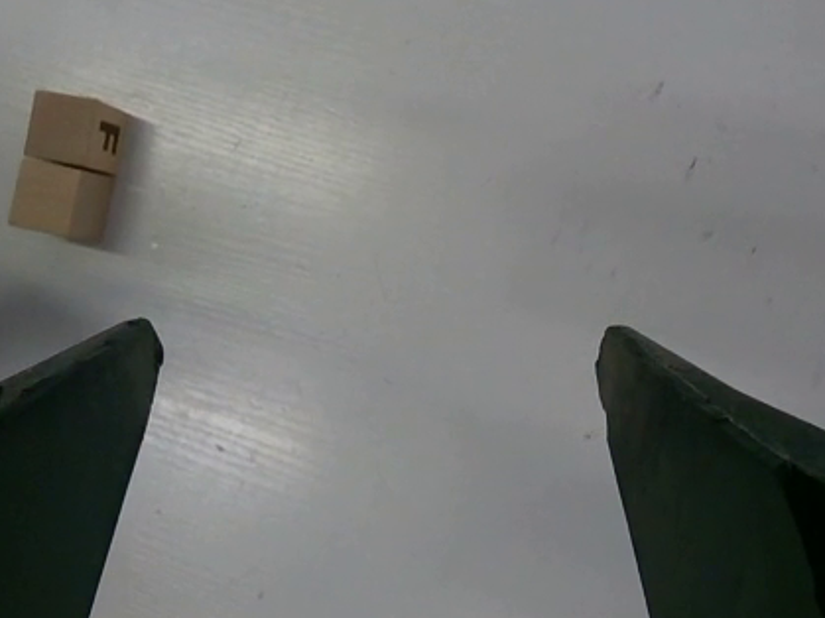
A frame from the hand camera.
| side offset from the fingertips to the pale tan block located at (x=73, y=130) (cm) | 13.8 left |
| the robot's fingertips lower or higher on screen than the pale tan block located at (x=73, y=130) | lower |
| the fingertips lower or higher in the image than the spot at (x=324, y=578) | higher |
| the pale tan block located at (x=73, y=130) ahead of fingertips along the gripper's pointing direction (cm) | 17.0 |
